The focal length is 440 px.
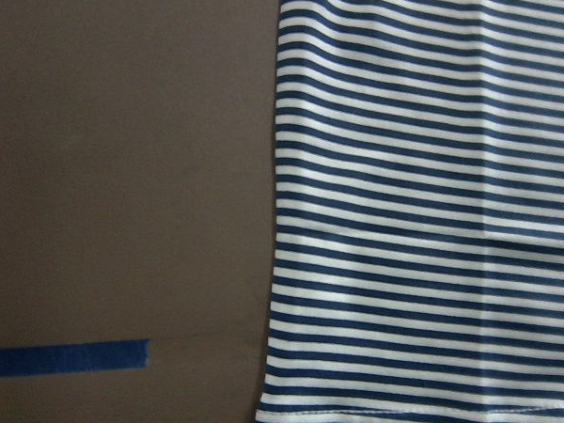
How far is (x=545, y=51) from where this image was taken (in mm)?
187

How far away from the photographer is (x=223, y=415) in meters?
0.160

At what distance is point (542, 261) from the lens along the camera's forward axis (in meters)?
0.177

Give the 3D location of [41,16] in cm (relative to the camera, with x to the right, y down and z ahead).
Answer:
(-9.1, -7.4, 16.6)

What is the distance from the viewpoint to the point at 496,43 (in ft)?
0.608

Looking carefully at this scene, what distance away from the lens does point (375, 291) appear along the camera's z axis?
0.170m

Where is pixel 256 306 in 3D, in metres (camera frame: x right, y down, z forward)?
(-0.010, 0.036, 0.164)

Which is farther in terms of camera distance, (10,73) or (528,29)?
(528,29)

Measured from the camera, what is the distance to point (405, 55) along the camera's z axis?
181 mm

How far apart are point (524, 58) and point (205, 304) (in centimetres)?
16.6

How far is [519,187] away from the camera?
179mm

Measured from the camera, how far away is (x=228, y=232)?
166 mm

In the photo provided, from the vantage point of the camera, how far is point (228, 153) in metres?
0.168

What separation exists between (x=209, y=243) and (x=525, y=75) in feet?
0.489

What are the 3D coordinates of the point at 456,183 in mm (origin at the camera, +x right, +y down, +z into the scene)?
(70, -11, 176)

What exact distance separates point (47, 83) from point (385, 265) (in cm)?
14.6

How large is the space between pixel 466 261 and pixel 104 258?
5.47 inches

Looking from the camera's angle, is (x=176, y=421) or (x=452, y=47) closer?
(x=176, y=421)

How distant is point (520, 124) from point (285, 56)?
0.101 m

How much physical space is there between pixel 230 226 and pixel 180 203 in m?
0.021
